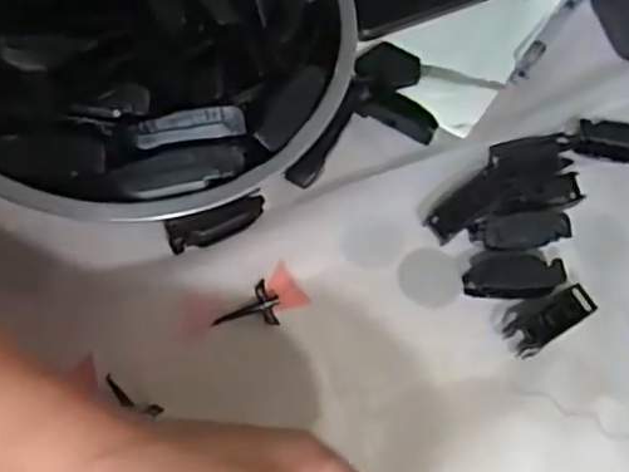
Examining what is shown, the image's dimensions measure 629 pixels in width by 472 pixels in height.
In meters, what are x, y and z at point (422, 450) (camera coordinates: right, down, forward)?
(0.049, 0.097, 0.342)

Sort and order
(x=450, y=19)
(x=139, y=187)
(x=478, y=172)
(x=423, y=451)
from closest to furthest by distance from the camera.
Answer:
(x=139, y=187), (x=423, y=451), (x=478, y=172), (x=450, y=19)

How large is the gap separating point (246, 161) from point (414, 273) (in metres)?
0.11

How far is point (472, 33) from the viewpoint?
0.43 metres

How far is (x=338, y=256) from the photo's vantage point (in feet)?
1.21

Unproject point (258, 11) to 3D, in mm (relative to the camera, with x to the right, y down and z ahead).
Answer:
(-26, -102, 344)

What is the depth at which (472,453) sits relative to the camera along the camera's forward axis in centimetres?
34.2

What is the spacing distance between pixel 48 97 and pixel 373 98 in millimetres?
165

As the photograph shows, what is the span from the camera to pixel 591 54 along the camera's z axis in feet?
1.43

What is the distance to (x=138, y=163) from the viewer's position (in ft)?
1.01

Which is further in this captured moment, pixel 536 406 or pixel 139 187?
pixel 536 406

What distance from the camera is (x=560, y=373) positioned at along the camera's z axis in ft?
1.16

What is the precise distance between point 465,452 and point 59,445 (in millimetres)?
190

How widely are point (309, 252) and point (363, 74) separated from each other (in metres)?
0.10

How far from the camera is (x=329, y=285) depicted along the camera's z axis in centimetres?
36.5

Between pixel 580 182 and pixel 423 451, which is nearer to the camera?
pixel 423 451

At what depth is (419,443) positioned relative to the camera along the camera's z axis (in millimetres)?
343

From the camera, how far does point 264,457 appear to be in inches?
8.91

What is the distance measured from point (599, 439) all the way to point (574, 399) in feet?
0.07

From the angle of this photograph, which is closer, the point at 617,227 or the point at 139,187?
the point at 139,187

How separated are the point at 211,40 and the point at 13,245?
131mm

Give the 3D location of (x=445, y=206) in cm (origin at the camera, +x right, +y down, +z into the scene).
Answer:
(6.6, -1.5, 38.1)

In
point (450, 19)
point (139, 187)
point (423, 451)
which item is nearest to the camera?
point (139, 187)
